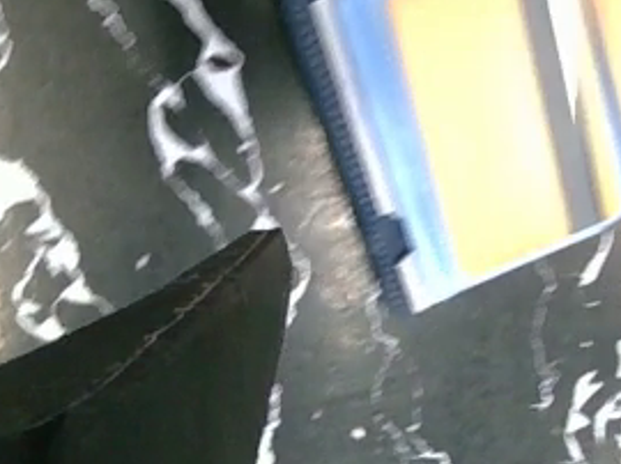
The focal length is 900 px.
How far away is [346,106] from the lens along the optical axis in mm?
235

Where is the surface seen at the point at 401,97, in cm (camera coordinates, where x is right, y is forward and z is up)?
(2.4, 23.4, 3.5)

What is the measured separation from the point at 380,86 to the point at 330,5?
0.03 metres

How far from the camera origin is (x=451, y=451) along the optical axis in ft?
0.96

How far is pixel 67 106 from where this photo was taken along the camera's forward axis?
0.769ft

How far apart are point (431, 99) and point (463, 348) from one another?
86mm

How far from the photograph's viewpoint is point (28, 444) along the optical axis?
7.2 centimetres

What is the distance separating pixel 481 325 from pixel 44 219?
0.13 metres

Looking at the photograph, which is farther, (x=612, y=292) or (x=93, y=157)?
(x=612, y=292)

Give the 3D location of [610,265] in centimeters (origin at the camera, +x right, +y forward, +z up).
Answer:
(9.6, 28.1, -1.1)

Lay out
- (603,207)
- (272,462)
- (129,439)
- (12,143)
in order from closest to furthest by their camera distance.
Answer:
(129,439)
(12,143)
(603,207)
(272,462)

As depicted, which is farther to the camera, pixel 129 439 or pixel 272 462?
pixel 272 462

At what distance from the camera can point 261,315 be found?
14.0 centimetres

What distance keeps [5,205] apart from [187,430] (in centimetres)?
14.9

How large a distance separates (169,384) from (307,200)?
0.16 meters

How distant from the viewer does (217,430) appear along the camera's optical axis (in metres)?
0.12

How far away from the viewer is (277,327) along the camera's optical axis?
5.96 inches

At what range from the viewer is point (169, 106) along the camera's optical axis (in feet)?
0.78

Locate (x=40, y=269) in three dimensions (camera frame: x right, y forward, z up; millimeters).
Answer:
(-68, 248, -9)

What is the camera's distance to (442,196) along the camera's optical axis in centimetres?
24.5

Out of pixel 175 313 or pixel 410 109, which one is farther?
pixel 410 109

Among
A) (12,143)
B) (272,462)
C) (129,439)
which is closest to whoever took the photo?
(129,439)

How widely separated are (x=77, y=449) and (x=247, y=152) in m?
0.17
